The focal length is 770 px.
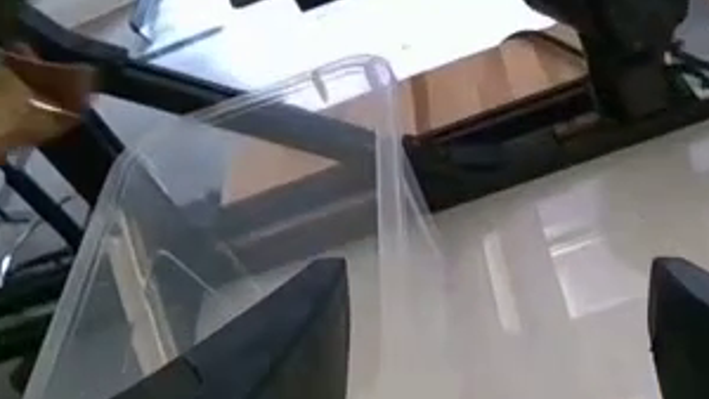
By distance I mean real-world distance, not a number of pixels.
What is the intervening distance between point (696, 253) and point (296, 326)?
41.9 cm

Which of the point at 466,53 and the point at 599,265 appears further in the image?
the point at 466,53

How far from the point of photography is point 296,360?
0.080 m

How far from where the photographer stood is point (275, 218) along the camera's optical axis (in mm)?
572

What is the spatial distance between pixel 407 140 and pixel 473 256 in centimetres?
10.5

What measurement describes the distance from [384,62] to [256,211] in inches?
6.43

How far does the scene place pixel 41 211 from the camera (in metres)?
1.980

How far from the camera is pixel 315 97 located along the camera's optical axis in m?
0.493

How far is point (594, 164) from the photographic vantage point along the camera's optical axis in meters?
0.534

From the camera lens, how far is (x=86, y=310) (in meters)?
0.434

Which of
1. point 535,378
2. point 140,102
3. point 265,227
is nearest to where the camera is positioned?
point 535,378

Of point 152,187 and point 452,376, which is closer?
point 452,376

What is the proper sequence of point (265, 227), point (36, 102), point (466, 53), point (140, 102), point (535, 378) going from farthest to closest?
point (466, 53)
point (265, 227)
point (140, 102)
point (535, 378)
point (36, 102)

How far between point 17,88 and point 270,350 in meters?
0.179

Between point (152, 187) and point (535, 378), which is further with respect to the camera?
point (152, 187)

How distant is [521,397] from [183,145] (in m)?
0.270

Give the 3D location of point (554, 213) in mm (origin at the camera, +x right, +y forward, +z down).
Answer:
(138, 519, 10)

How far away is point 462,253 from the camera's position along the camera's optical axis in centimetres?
53.0

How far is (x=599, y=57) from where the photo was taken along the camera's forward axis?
0.495 metres

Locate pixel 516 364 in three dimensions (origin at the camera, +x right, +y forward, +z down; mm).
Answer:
(96, 450, 97)

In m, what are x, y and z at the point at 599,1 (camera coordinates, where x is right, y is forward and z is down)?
(0.149, 0.447, -0.121)

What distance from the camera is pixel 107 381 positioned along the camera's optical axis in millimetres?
442

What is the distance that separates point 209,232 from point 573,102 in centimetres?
28.9
